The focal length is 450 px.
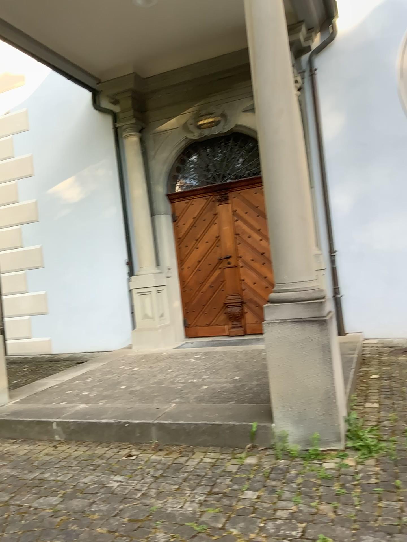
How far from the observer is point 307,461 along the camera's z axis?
2662 mm

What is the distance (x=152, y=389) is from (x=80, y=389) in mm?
784

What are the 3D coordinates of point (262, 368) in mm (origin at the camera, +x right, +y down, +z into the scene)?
(591, 1014, 4422)

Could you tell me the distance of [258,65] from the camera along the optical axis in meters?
3.01

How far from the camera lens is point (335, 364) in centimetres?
279

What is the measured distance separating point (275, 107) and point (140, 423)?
95.9 inches

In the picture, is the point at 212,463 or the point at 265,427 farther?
the point at 265,427

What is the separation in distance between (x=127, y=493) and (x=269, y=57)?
9.29 ft

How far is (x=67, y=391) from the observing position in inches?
171

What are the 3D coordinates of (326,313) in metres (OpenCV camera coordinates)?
(0.79, 0.31, 2.86)

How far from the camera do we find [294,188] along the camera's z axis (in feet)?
9.70

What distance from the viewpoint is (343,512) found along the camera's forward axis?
6.98 ft

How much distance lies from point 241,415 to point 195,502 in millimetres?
893

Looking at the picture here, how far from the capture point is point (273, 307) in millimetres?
2941

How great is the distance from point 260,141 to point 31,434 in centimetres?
293

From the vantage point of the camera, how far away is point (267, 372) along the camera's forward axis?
3.02 metres

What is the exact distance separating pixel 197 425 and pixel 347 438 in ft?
3.27

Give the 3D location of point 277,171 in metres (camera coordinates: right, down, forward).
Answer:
(0.49, -0.62, 2.96)

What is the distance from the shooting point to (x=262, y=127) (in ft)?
9.91

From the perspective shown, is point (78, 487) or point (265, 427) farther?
point (265, 427)
